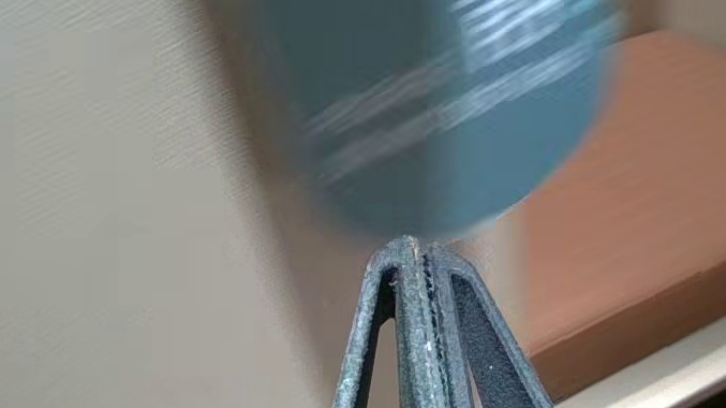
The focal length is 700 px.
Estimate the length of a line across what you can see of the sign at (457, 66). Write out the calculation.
Real span ≈ 8.9 cm
Endpoints: (265, 66), (606, 66)
Apparent span = 606 - 265 = 341 px
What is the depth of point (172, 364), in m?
0.252
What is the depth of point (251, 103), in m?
0.200
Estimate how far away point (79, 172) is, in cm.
20.4
